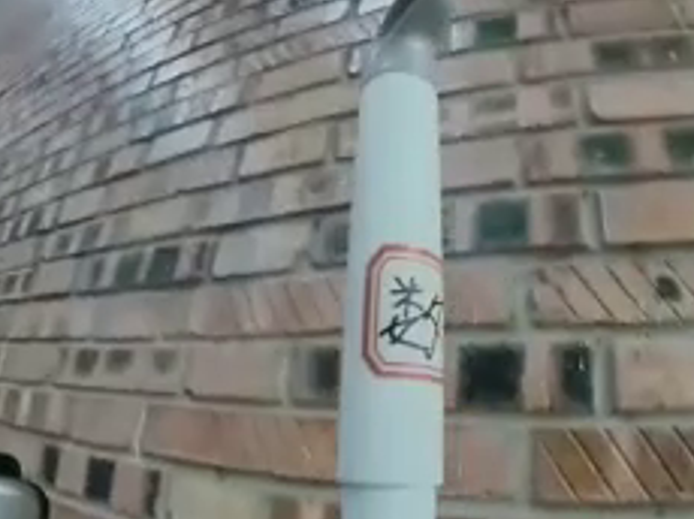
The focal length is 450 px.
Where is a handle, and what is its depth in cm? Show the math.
Location: (393, 457)
Opposite edges: (339, 489), (438, 491)
Size in the image = √((438 - 339)² + (491 - 489)²) = 99 px
Physical size ≈ 2.2 cm
Distance = focal length × physical size / size in the image = 450 × 2.2 / 99 = 10.0 cm
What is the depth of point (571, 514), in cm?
27.1
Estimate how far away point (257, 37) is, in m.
0.581
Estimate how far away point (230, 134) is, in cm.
52.0
